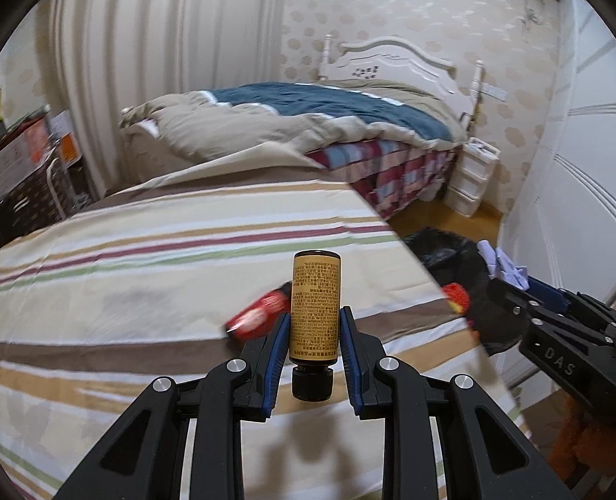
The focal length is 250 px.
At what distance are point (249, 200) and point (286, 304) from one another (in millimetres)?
189

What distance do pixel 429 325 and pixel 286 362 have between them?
131 millimetres

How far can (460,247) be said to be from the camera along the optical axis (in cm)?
44.0

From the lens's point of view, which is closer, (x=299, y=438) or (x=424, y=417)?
(x=424, y=417)

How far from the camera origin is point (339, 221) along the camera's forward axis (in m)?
0.307

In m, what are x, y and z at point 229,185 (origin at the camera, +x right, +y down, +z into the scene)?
(-0.118, -0.097, 0.354)

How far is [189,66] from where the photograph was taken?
4.493ft

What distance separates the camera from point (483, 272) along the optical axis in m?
0.416

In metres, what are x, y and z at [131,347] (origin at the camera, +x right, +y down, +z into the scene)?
(-0.147, 0.080, 0.157)

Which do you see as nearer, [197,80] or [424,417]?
[424,417]

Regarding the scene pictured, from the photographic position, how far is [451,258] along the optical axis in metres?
0.444

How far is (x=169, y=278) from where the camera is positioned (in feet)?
0.713

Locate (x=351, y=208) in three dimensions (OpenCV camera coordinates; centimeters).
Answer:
(6.0, -5.7, 33.5)

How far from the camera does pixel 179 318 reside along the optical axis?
187 mm

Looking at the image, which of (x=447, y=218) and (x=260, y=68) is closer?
(x=447, y=218)

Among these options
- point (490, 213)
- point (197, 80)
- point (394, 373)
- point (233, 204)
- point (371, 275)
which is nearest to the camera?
point (394, 373)

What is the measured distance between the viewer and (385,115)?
717 mm

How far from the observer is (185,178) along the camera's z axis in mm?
349

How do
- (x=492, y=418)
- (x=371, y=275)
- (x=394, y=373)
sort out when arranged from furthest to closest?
(x=371, y=275)
(x=394, y=373)
(x=492, y=418)

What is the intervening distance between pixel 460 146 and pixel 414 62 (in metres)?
0.876

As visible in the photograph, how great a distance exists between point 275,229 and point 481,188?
1.872 m

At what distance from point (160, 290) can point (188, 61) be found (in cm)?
202.4

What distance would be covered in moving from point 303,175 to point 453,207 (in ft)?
5.713
